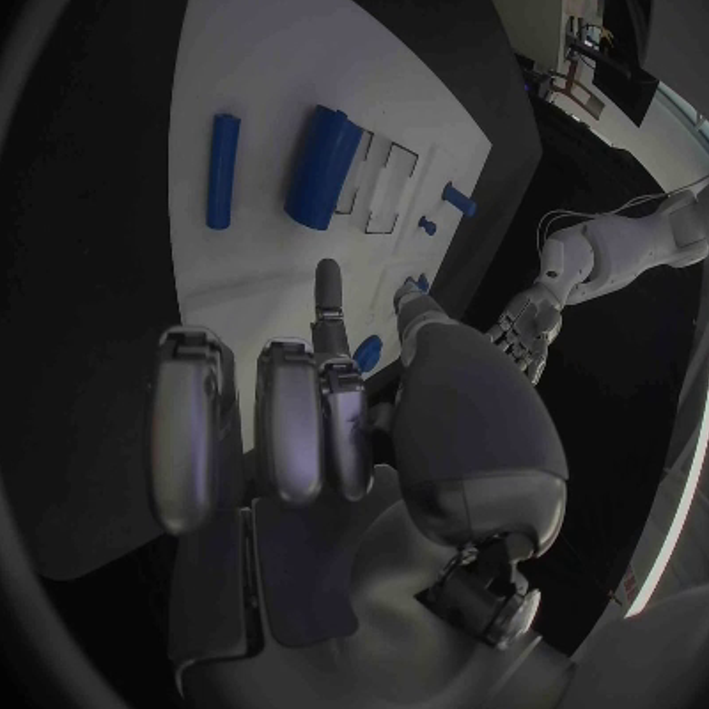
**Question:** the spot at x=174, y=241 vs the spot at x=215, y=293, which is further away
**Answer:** The spot at x=215, y=293, it's more distant.

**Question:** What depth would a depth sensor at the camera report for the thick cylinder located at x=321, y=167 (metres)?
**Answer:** The depth is 0.123 meters.

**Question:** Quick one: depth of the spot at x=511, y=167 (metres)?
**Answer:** I'd say 0.360 meters.

